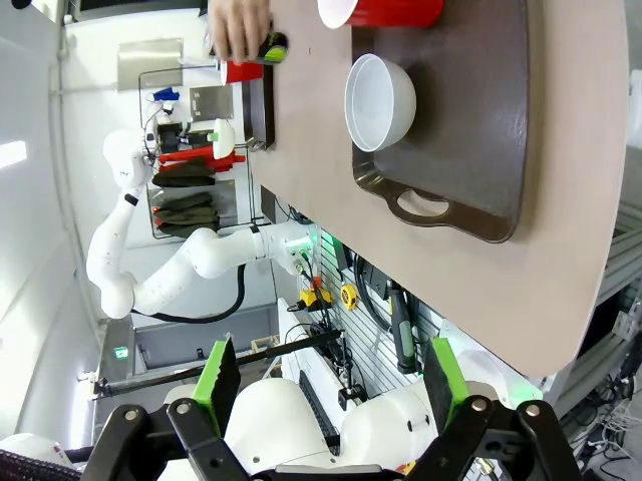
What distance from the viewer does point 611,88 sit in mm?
180

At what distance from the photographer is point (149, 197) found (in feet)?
13.769

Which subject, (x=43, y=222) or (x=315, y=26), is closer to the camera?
(x=315, y=26)

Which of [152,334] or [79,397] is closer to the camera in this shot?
[79,397]

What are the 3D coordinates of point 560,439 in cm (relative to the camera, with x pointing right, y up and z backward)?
(6.3, -5.0, -7.1)

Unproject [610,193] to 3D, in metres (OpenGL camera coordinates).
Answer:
(0.211, 0.040, -0.203)

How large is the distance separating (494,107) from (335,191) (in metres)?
0.378

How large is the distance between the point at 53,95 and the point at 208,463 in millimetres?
4589

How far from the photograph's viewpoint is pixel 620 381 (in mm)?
697

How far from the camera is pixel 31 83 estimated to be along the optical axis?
2.518m

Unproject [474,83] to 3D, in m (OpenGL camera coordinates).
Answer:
(0.147, 0.158, -0.302)

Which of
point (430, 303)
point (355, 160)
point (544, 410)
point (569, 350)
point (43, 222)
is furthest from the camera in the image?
point (43, 222)

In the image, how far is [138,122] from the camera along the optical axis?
147.66 inches

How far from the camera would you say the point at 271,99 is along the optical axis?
2.953 ft

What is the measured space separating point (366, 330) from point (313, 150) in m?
0.490

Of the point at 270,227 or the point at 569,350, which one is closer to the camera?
the point at 569,350

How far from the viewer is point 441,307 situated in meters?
0.417

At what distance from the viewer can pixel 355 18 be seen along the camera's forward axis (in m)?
0.287

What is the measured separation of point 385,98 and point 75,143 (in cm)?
445.6

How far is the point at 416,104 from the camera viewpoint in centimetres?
39.2

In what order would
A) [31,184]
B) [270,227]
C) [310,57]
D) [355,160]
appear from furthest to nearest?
1. [31,184]
2. [270,227]
3. [310,57]
4. [355,160]

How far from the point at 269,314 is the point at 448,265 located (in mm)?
5207

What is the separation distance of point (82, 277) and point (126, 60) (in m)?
2.705
